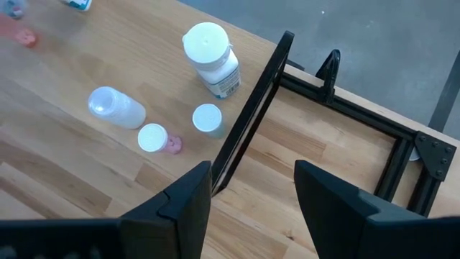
the white jar seen at column 210, row 53 aperture needed: 1.4 in.
the pink bottle seen at column 157, row 141–the white jar seen at column 210, row 53 distance: 3.6 in.
viewer distance to the white jar seen at column 210, row 53: 7.8 in.
